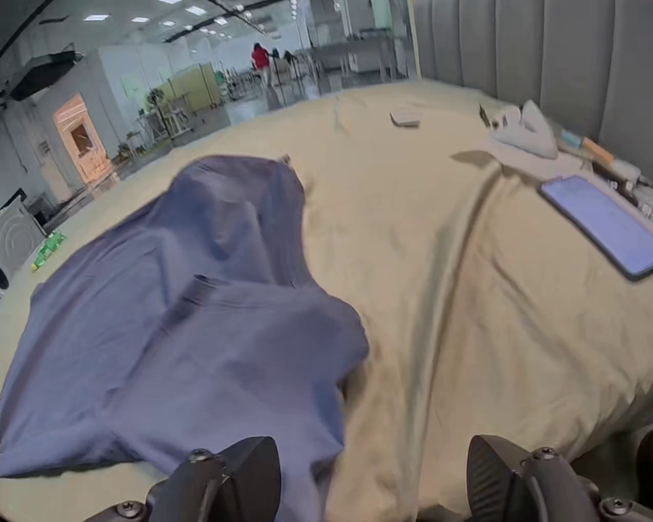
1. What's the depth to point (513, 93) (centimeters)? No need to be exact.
52 cm.
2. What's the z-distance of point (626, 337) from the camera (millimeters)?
126 mm.
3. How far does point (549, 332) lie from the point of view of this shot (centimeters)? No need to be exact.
15 cm.
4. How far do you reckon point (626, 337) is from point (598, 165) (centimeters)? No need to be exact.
30 cm.
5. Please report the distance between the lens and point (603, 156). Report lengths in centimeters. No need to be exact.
31 cm.
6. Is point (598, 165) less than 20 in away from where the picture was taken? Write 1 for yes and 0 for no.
1
